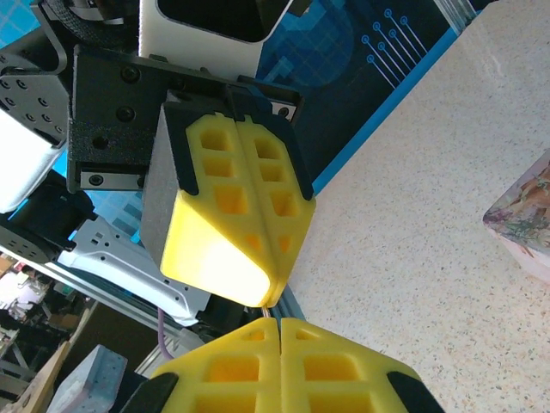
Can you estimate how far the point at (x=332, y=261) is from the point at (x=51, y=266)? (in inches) The distance is about 21 in.
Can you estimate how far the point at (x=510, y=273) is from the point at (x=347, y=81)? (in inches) The distance is about 23 in.
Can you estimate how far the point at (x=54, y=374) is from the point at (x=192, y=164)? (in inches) The distance is about 78 in.
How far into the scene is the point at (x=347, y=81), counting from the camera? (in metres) 0.79 m or so.
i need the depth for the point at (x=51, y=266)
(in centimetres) Roughly 64 cm.
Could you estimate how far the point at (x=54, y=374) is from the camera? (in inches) 62 in, roughly.
